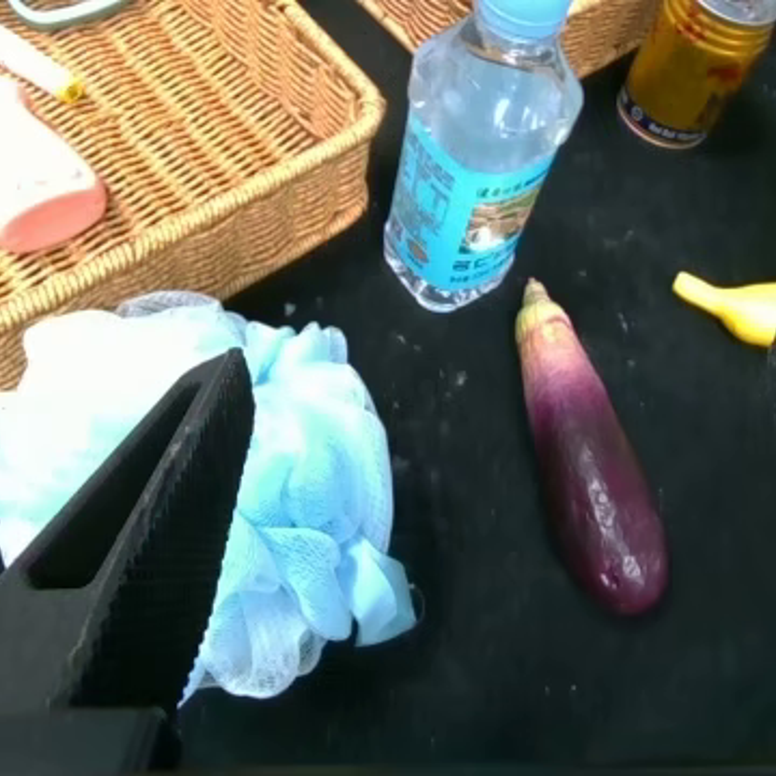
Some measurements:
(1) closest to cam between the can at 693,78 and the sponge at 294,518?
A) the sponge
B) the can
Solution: A)
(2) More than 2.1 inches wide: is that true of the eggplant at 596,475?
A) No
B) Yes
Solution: A)
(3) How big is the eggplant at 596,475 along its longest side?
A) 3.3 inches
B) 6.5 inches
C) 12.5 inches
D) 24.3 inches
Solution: B)
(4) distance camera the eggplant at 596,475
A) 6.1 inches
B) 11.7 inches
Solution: B)
